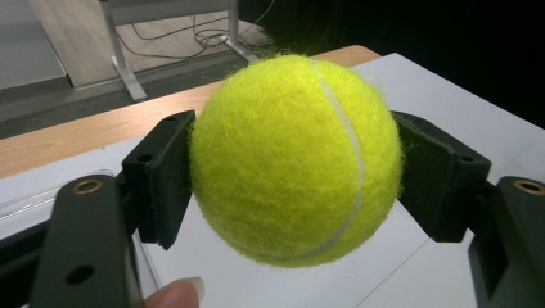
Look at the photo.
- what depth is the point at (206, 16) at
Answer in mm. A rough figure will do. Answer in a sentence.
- The camera's distance to the point at (206, 16) comes out to 2443 mm.
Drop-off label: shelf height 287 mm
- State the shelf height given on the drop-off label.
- 287 mm
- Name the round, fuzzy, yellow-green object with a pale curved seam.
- A tennis ball
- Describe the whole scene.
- A dark gripper holds a yellow-green tennis ball between its two jaws above a table with a white surface and a wooden edge. A fingertip shows at the bottom of the view. Behind the table, cables lie on the floor near a pale metal stand.
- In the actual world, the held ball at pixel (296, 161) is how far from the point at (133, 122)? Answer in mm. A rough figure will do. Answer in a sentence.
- From the held ball at pixel (296, 161) to the point at (133, 122) it is 399 mm.
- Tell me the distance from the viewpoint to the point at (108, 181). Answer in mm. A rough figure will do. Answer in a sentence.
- The image puts the point at (108, 181) at a depth of 74 mm.
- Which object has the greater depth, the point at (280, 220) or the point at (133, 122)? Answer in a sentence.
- Of the point at (280, 220) and the point at (133, 122), the camera is farther from the point at (133, 122).
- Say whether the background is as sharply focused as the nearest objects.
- No, it's a bit softer
